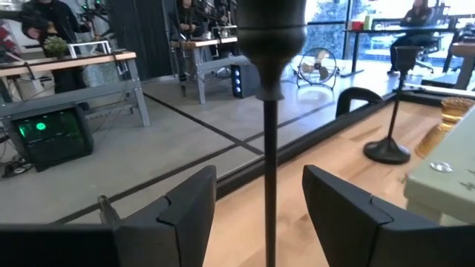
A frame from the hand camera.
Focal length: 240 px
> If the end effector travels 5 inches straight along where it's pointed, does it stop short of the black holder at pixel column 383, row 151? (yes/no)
Yes
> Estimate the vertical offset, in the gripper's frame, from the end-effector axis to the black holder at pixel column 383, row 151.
It's 4.2 inches down in the gripper's frame.
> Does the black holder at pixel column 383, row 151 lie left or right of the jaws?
The answer is right.
